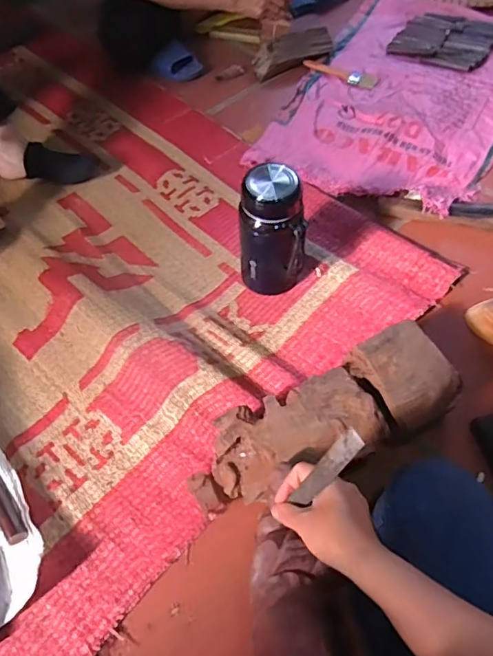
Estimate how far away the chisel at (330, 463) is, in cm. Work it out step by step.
Edge pixels: (359, 434), (295, 505)
Actual size ≈ 8.9 cm
Size in the image = √((359 − 295)² + (505 − 434)²) = 96 px
Focal length ≈ 510 px
Depth = focal length × actual size ÷ size in the image = 510 × 8.9 ÷ 96 = 47.3 cm
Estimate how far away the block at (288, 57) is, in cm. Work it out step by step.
Edge pixels: (253, 66), (329, 34)
Actual size ≈ 19.5 cm
Size in the image = √((329 − 253)² + (66 − 34)²) = 82 px
Depth = focal length × actual size ÷ size in the image = 510 × 19.5 ÷ 82 = 121.3 cm
